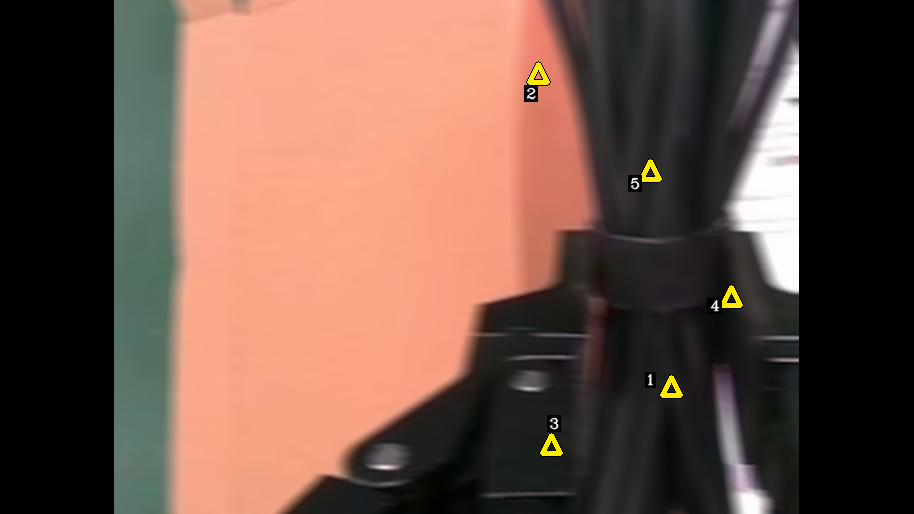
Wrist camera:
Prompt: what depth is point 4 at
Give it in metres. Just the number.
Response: 0.146

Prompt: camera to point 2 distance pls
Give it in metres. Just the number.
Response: 0.305

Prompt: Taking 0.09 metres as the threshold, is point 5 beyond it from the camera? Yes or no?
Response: Yes.

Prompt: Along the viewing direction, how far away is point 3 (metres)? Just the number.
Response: 0.108

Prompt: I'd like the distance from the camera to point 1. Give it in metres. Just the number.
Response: 0.152

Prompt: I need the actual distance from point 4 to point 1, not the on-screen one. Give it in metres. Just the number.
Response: 0.018

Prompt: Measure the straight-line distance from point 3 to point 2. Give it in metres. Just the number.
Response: 0.214

